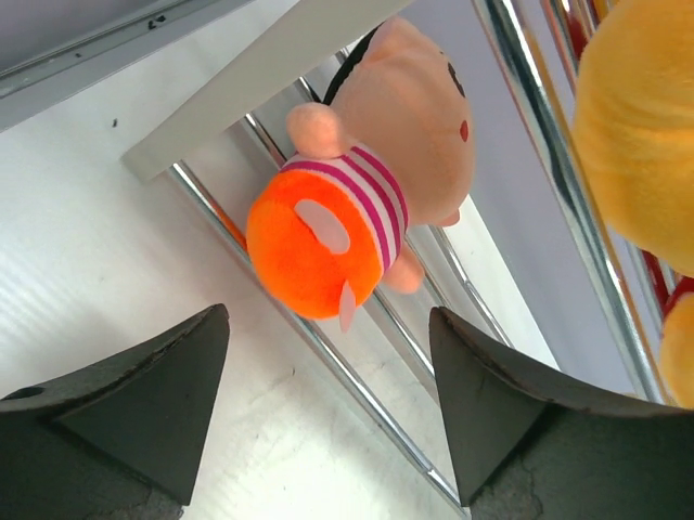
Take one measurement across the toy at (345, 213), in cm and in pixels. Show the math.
Real span ≈ 15.7 cm
Opposite edges: (290, 308), (441, 51)
Span in pixels = √((441 − 290)² + (308 − 51)²) = 298 px
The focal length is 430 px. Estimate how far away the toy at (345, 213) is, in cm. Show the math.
Distance from the camera = focal length × real span ÷ span in pixels = 430 × 15.7 ÷ 298 = 22.7 cm
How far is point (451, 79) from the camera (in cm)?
22.4
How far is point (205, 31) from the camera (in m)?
0.260
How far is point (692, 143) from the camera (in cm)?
10.2
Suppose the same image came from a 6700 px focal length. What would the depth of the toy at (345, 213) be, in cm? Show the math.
Distance from the camera = focal length × real span ÷ span in pixels = 6700 × 15.7 ÷ 298 = 353.0 cm
